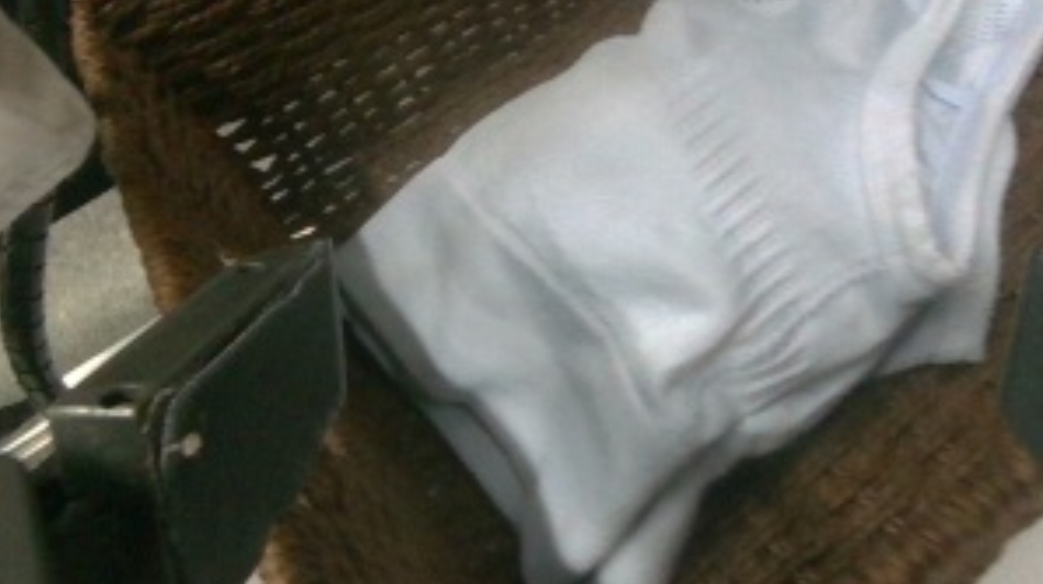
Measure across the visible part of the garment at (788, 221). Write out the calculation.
Real size ~ 12.8 cm
Edges: (633, 37), (910, 366)
Apparent size = sqrt((910 - 633)**2 + (366 - 37)**2) = 430 px
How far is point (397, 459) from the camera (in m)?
0.225
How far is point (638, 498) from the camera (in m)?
0.191
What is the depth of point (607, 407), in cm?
19.9
